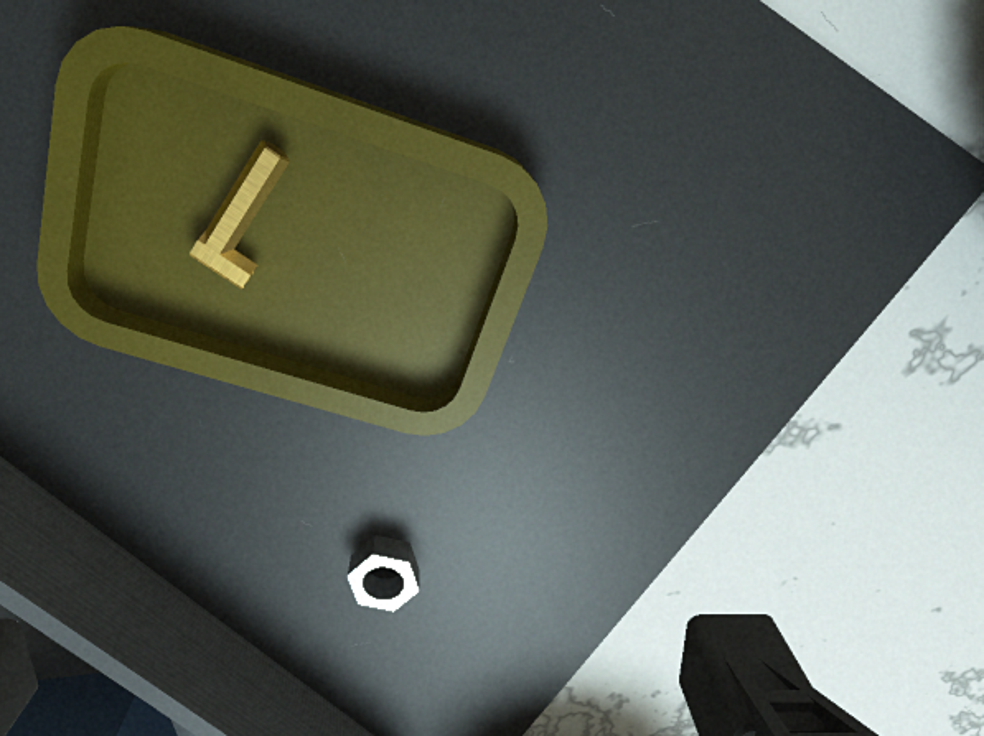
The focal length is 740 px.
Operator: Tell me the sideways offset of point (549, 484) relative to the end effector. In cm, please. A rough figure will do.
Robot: 4 right
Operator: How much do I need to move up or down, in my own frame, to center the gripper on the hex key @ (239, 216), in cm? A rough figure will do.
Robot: 3 up
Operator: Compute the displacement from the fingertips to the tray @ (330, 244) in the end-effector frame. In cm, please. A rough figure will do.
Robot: 2 left / 3 up / 12 forward
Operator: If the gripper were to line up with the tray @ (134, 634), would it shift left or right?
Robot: left
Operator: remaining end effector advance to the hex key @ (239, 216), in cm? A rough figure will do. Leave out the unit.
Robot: 11
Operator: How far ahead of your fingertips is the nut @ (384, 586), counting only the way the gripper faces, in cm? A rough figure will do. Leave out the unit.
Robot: 12
